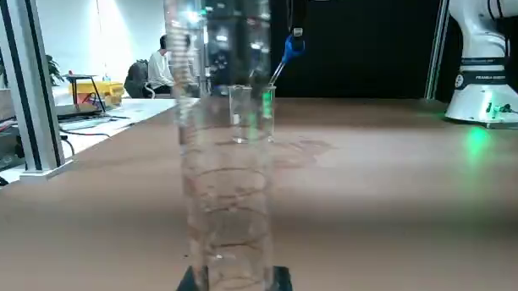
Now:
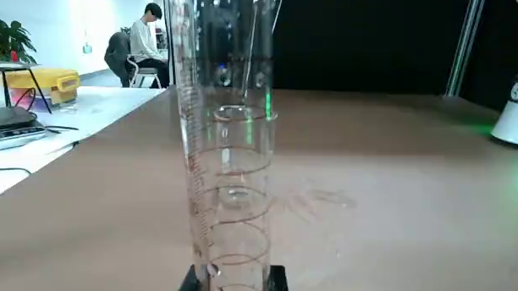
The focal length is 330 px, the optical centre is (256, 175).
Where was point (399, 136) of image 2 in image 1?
[373, 119]
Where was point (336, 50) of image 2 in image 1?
[328, 64]
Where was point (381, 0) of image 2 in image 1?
[363, 23]
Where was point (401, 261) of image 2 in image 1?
[352, 163]
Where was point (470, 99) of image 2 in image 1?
[443, 100]
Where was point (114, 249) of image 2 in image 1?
[178, 159]
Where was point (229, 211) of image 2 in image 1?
moved
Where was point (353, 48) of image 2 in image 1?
[342, 62]
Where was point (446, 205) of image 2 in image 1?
[391, 145]
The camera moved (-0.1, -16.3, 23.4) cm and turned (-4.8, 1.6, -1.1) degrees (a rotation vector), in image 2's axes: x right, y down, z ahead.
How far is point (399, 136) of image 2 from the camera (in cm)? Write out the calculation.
In image 1: (373, 119)
Lens distortion: small
With the camera's turn undone = (373, 119) rotated by (4.8, -1.6, 1.1) degrees = (366, 93)
Parallax in y = 93 - 136 = -43 px
Pixels from centre = 93 - 175 = -82 px
Depth = (focal length * move down - pixels from centre * move ahead) / parallax = (330 * (-16.3) - (-82) * 23.4) / (-43) = (-5379 - (-1918.8)) / (-43) = -3460.2 / (-43) = 80.5 cm
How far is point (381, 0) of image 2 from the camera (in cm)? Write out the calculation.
In image 1: (363, 23)
Lens distortion: small
With the camera's turn undone = (363, 23) rotated by (4.8, -1.6, 1.1) degrees = (361, -8)
Parallax in x = 361 - 381 = -20 px
Pixels from centre = 361 - 256 = 105 px
Depth = (focal length * move right - pixels from centre * move ahead) / parallax = (330 * (-0.1) - 105 * 23.4) / (-20) = (-33 - 2457) / (-20) = -2490 / (-20) = 124.5 cm
